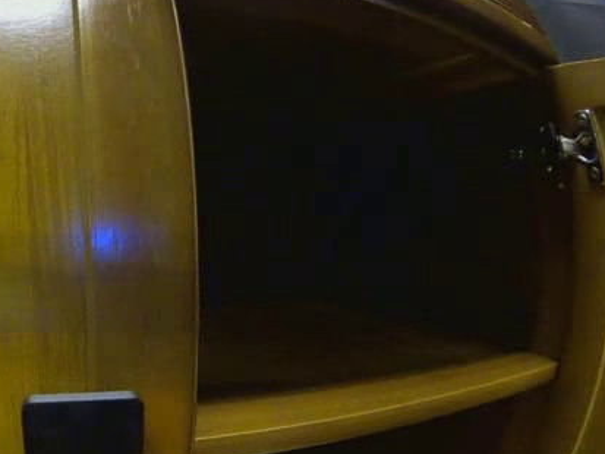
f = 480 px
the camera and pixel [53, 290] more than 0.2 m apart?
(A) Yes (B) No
B
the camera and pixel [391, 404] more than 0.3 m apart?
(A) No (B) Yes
A
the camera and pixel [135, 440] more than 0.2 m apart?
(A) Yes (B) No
B
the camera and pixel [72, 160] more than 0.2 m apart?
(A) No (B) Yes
A
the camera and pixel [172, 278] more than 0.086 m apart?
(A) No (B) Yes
B
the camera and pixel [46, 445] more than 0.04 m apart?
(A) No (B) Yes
B
